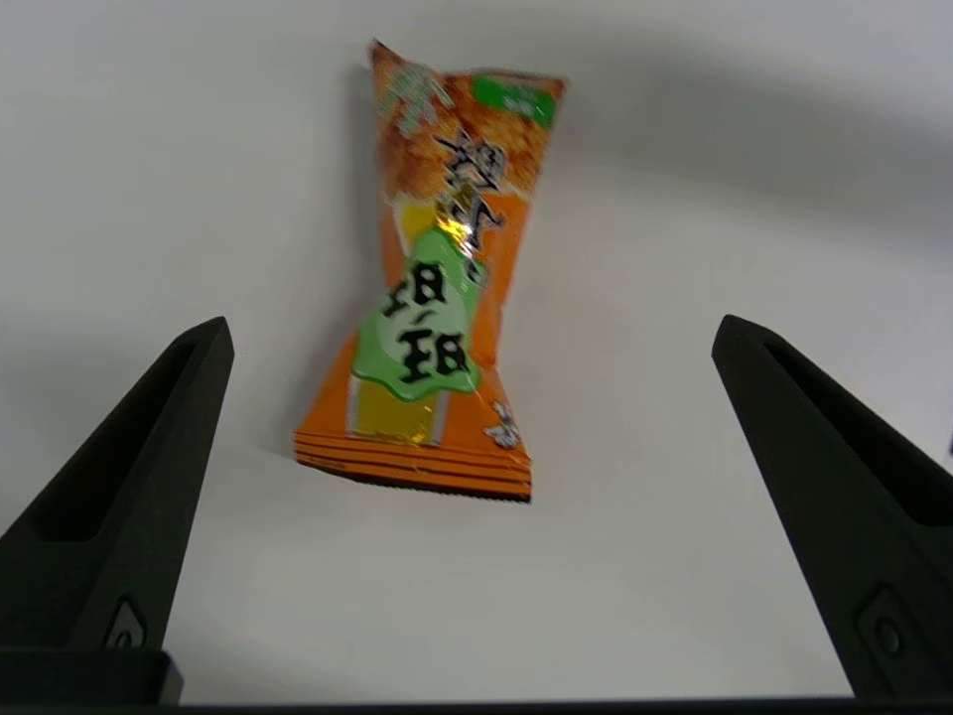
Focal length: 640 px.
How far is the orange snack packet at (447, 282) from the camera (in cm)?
29.5
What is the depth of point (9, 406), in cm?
36.3
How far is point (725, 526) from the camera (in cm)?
30.4
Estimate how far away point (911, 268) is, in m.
0.302
